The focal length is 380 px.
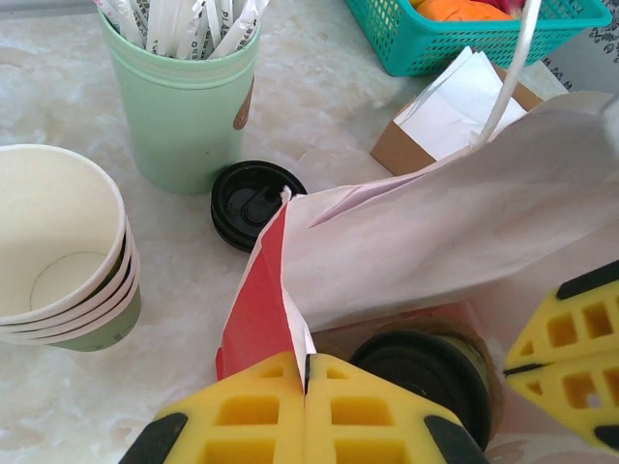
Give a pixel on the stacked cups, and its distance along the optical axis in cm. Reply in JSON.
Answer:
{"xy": [58, 251], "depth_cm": 25.6}

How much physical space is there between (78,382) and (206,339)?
0.315 feet

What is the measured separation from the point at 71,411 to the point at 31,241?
129mm

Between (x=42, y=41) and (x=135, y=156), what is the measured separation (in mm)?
193

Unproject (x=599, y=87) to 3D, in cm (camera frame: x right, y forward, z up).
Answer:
(50.6, 64.3, 25.3)

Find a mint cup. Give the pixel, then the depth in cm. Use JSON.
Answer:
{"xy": [184, 126], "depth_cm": 28.4}

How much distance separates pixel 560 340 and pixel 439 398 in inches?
3.98

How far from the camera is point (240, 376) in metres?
0.078

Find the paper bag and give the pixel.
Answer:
(464, 213)

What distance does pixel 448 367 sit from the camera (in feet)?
0.701

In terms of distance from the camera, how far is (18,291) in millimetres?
238

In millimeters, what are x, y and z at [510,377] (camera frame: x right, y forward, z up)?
(77, 139, -53)

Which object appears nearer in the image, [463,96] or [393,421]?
[393,421]

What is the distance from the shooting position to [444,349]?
21.7cm

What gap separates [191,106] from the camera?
0.268 metres

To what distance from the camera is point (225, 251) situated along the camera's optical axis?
1.153 feet

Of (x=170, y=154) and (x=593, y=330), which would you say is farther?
(x=170, y=154)

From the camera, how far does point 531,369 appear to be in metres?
0.132

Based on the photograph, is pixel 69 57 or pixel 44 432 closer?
pixel 44 432

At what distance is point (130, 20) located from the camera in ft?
0.736
